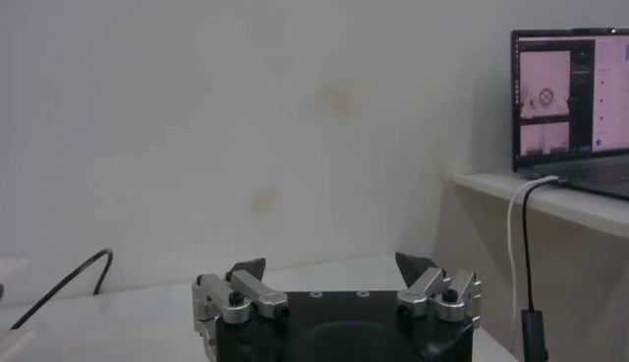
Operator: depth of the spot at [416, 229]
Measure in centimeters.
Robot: The depth is 69.6 centimeters.
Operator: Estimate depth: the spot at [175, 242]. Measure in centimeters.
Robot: Maybe 60.7 centimeters.
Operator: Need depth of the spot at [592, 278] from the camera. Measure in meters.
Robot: 0.795 meters.
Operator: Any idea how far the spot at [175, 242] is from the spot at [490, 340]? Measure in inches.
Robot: About 21.0 inches.
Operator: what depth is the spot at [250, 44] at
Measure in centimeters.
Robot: I'd estimate 56.1 centimeters.
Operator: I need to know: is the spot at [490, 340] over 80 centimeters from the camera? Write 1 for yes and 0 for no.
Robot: 0
